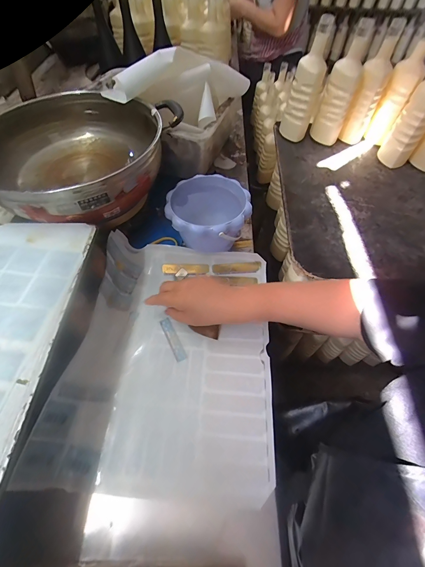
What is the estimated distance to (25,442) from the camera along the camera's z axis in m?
0.337

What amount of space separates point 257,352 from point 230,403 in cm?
9.2

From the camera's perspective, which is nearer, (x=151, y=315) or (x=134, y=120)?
(x=151, y=315)

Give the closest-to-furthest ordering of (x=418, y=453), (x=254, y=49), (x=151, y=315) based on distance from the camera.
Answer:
(x=418, y=453)
(x=151, y=315)
(x=254, y=49)

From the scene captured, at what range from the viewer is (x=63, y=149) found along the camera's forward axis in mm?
544

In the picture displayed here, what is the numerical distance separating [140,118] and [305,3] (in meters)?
1.259

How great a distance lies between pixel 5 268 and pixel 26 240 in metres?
0.054

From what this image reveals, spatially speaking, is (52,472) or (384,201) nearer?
(52,472)

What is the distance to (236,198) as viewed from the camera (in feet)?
1.733

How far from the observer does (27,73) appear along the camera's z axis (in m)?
0.868

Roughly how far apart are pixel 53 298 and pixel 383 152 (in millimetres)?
887

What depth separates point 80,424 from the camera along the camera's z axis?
1.259ft

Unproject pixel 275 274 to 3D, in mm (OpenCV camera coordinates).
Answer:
(217, -31, 908)

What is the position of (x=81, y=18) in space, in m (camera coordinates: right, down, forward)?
(-0.485, -0.979, 0.971)

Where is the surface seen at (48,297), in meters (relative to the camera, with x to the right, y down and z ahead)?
(-0.223, 0.019, 0.358)

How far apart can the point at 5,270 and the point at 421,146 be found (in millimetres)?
986

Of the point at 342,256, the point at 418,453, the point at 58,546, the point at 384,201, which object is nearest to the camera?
the point at 418,453

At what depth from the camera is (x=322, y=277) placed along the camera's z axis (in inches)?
19.73

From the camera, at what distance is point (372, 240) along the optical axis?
55.7 cm

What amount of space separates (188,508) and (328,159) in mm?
823

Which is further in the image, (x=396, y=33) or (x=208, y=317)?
(x=396, y=33)

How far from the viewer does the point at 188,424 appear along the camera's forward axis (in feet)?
1.251

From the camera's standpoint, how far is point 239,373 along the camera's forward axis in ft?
1.406
